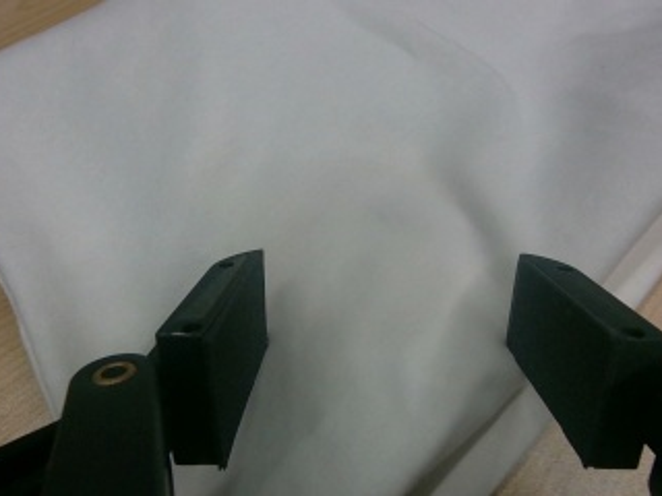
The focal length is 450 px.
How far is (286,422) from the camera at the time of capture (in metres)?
0.101

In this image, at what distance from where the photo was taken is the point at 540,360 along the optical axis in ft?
0.263

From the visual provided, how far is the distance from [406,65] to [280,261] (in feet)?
0.270

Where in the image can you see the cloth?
[321,156]

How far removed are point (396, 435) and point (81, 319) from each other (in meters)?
0.081

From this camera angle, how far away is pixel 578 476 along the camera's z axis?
0.308 feet

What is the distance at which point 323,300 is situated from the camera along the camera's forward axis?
11.4 centimetres

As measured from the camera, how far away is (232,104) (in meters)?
0.142

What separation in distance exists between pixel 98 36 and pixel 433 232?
0.126m

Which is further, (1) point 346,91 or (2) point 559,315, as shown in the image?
(1) point 346,91

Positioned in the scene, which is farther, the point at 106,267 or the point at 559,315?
the point at 106,267

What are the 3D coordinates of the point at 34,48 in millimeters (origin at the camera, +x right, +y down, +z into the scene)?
(-94, -63, 144)

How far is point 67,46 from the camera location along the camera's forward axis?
0.146 meters

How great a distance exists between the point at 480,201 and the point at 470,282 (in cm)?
2.6

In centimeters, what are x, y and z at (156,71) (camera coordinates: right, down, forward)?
(-5.6, -5.7, 14.6)

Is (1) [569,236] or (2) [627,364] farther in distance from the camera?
(1) [569,236]

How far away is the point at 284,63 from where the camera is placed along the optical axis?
15.1cm

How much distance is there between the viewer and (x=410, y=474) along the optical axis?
0.311ft
